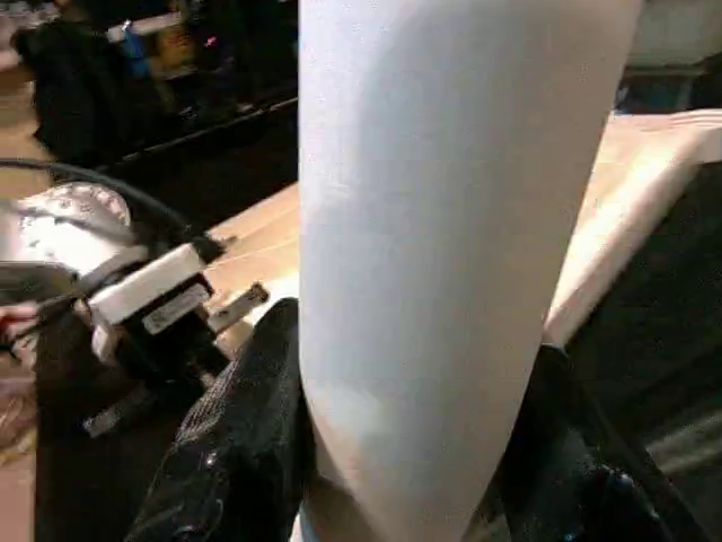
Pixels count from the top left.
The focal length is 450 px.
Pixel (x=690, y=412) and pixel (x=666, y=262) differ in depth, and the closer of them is pixel (x=690, y=412).
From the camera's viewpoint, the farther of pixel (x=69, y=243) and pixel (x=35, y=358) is pixel (x=35, y=358).
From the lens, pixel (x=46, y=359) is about 32 cm away.
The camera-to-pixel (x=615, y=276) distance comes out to 29 cm.
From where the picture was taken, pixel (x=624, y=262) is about 30 cm away.
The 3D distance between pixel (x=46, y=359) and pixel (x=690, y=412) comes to 39 cm.
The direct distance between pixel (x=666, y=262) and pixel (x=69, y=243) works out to 38 cm.
